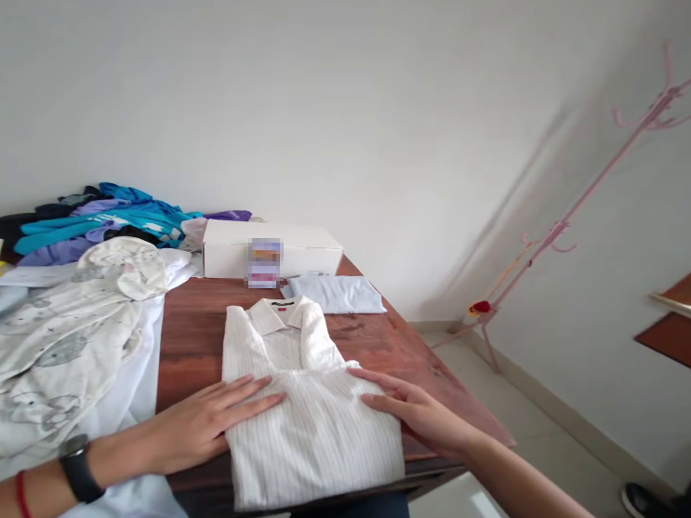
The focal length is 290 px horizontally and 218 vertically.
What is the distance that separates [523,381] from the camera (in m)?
1.510

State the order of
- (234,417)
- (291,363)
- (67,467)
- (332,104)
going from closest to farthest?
(67,467)
(234,417)
(291,363)
(332,104)

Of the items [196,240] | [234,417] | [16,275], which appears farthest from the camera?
[196,240]

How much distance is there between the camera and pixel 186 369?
0.385 meters

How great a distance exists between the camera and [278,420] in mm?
303

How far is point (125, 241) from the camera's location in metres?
0.588

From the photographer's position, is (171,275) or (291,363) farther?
(171,275)

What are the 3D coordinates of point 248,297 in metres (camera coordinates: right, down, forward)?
(-0.220, 0.115, 0.613)

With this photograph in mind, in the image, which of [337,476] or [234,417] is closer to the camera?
[337,476]

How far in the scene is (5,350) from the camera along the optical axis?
30.3cm

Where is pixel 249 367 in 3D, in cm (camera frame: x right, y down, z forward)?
(-14.6, 21.8, 40.1)

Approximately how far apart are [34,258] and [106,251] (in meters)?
0.192

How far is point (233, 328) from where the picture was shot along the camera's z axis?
0.466m

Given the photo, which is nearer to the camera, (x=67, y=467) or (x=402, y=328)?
(x=67, y=467)

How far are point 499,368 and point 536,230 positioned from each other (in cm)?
97.6

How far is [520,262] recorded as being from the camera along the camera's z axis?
55.34 inches

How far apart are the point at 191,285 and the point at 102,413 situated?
38.9 centimetres

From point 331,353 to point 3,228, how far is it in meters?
0.852

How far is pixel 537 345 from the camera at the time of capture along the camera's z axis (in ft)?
4.755

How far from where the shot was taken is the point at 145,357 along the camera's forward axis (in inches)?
14.83

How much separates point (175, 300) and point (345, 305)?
367 millimetres

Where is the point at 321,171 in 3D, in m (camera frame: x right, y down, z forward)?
(-0.107, -0.459, 1.199)

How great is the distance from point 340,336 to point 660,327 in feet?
4.451
